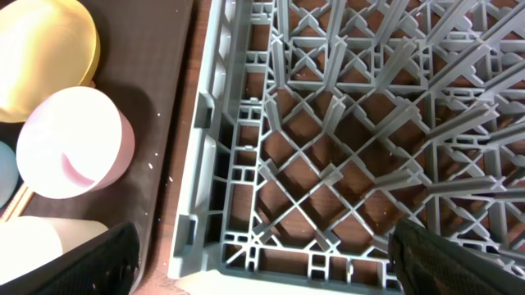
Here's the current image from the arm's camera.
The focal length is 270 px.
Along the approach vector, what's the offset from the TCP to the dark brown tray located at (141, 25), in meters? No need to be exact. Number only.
0.32
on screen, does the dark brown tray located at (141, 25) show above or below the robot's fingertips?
above
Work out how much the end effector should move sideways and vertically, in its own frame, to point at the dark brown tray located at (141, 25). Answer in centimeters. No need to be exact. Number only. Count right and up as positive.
[-16, 7]
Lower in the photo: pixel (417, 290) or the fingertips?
pixel (417, 290)
